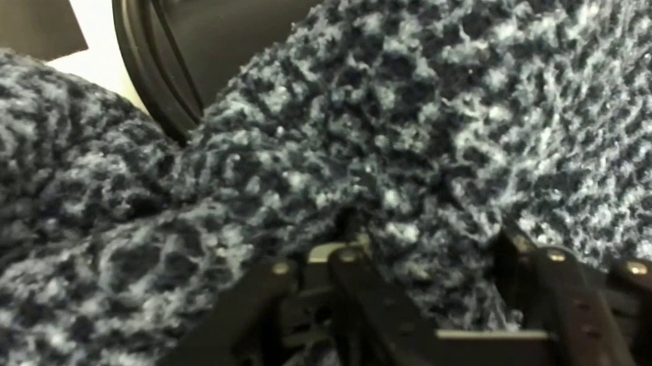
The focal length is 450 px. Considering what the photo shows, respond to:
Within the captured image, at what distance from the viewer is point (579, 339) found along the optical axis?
85 millimetres

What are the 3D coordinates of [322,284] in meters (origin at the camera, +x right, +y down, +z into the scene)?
(-0.001, 0.027, 0.121)

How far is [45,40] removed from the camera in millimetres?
251

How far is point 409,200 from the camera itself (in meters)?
0.131

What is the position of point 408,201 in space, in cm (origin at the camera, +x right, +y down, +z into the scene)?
(2.4, 0.5, 13.1)

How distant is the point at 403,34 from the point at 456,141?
0.107ft

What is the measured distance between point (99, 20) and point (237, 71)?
0.081 metres

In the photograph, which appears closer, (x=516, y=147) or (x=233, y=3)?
(x=516, y=147)

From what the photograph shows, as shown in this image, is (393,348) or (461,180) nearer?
(393,348)

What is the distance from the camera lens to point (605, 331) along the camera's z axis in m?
0.088

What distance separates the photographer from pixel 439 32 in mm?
121

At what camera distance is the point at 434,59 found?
0.121 m

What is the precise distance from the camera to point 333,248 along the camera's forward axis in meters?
0.132

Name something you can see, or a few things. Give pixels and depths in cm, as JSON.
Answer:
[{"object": "black tray", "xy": [238, 21], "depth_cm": 26.3}]

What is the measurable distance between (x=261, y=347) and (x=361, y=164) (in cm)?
5.9

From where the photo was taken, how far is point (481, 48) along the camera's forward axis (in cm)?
12.1

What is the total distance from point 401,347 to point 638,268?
74mm
